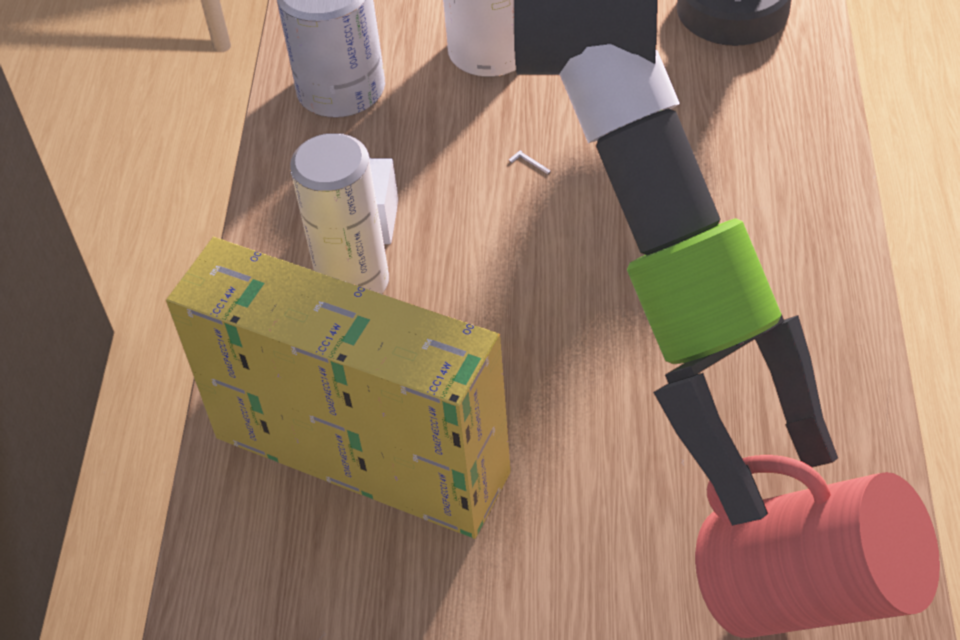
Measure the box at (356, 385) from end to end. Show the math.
True size ≈ 22.8 cm
Endpoints: (170, 313), (508, 444)
Size in the image = √((508 - 170)² + (444 - 313)²) = 362 px
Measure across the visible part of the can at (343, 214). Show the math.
True size ≈ 5.1 cm
Endpoints: (303, 222), (377, 209)
Size in the image = √((377 - 303)² + (222 - 209)²) = 75 px
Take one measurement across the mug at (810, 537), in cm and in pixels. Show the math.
True size ≈ 13.5 cm
Endpoints: (695, 554), (931, 521)
Size in the image = √((931 - 695)² + (554 - 521)²) = 238 px
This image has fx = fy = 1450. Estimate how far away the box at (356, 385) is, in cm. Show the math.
Depth = focal length × true size / size in the image = 1450 × 22.8 / 362 = 91.3 cm
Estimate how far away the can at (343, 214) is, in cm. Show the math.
Depth = focal length × true size / size in the image = 1450 × 5.1 / 75 = 98.6 cm
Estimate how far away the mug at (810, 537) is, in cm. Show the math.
Depth = focal length × true size / size in the image = 1450 × 13.5 / 238 = 82.2 cm
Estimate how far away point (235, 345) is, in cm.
88.1
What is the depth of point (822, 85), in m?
1.18
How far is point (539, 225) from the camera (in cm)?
110.1
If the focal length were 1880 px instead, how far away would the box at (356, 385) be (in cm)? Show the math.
Depth = focal length × true size / size in the image = 1880 × 22.8 / 362 = 118.4 cm
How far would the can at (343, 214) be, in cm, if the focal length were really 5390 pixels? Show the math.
Depth = focal length × true size / size in the image = 5390 × 5.1 / 75 = 366.5 cm
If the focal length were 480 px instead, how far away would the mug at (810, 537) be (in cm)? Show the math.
Depth = focal length × true size / size in the image = 480 × 13.5 / 238 = 27.2 cm
